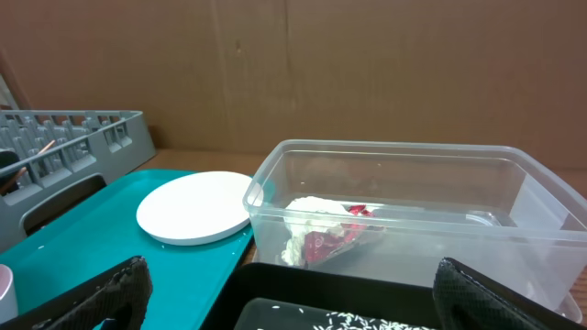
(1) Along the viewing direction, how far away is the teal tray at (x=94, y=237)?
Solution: About 41.6 centimeters.
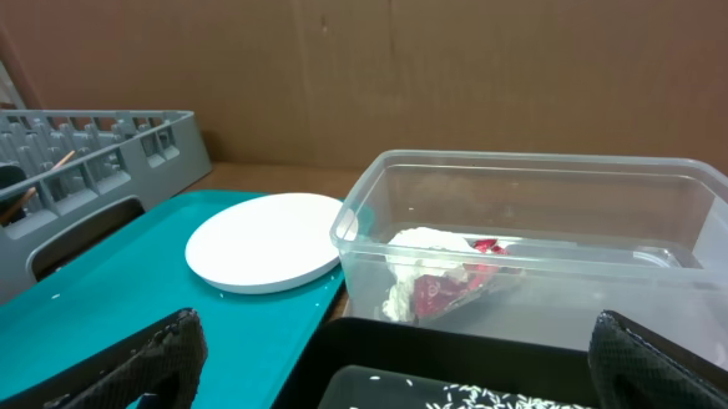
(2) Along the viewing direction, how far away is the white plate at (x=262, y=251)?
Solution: About 44.8 centimeters.
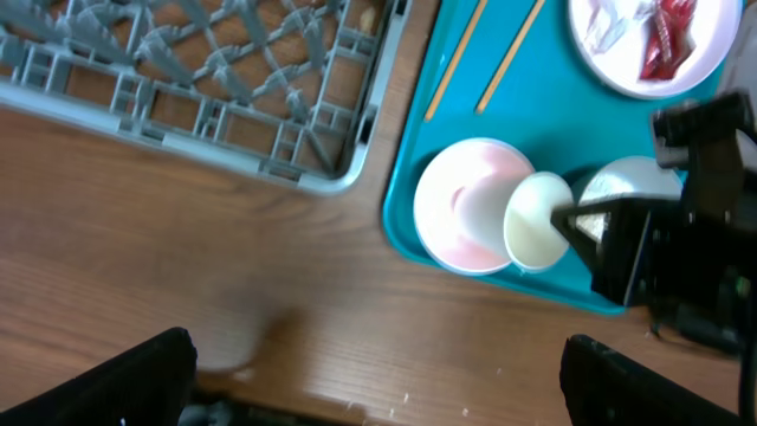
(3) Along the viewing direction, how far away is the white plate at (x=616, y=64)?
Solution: About 39.1 centimeters.
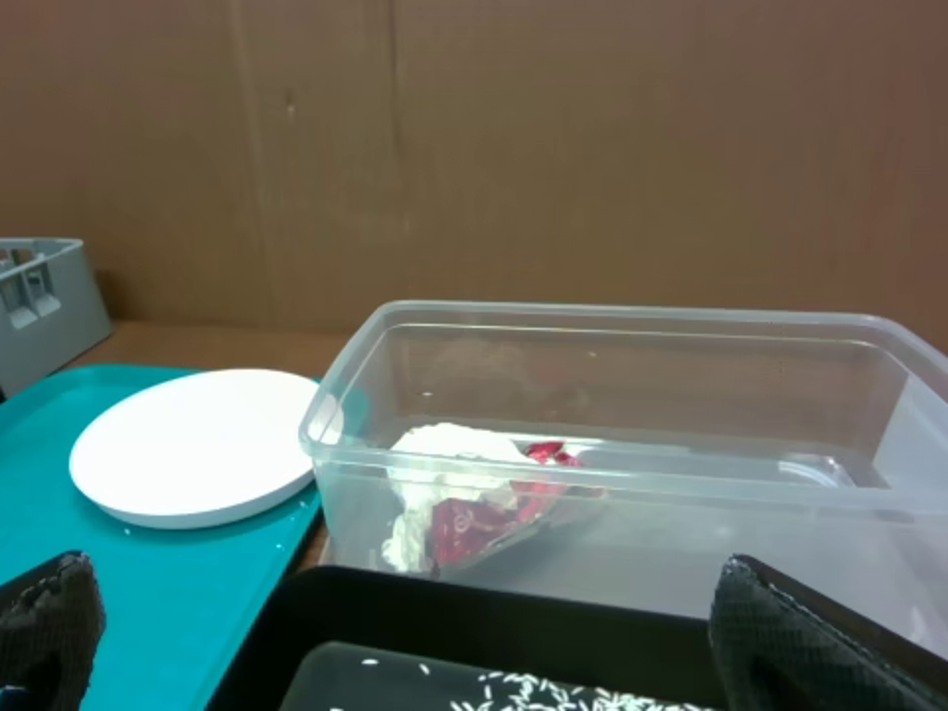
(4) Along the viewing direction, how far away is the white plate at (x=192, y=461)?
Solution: About 44.8 centimeters.
